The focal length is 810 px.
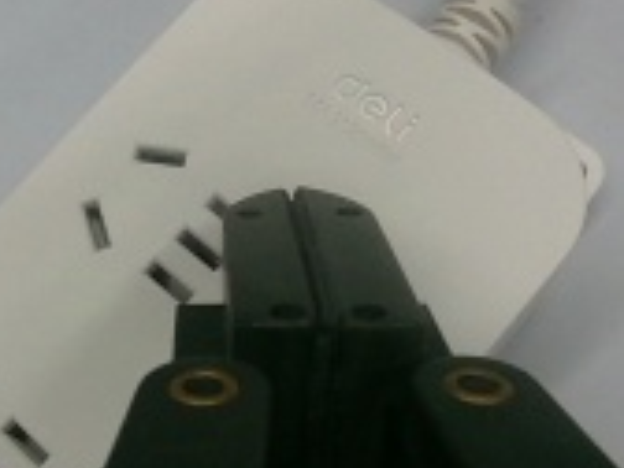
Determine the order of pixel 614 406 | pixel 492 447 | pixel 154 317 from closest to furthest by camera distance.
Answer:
1. pixel 492 447
2. pixel 154 317
3. pixel 614 406

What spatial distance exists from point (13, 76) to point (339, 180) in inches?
3.32

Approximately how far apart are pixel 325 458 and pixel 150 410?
22 millimetres

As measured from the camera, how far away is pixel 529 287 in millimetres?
112

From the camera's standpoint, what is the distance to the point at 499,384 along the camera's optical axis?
7.9 cm

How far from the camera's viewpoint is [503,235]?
4.54 inches

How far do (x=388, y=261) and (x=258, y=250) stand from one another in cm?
1.5

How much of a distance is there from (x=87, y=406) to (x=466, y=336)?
0.053 m

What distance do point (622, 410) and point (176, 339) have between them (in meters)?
0.081

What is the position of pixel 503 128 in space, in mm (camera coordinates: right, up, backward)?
(27, 15, -121)

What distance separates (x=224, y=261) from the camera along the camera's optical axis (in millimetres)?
93

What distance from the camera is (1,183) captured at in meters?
0.157

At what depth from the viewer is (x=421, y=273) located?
0.114 metres

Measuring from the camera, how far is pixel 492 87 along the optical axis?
0.124 meters

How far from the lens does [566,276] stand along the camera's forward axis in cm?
14.4

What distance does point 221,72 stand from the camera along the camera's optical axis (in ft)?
0.419

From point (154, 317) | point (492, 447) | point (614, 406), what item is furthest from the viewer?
point (614, 406)

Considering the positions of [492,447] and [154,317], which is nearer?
[492,447]

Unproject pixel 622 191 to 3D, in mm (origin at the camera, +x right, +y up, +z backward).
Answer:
(54, 7, -149)

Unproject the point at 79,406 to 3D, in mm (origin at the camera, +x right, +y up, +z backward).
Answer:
(-33, -24, -110)

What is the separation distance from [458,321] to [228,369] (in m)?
0.043

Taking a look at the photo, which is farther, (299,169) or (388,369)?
(299,169)
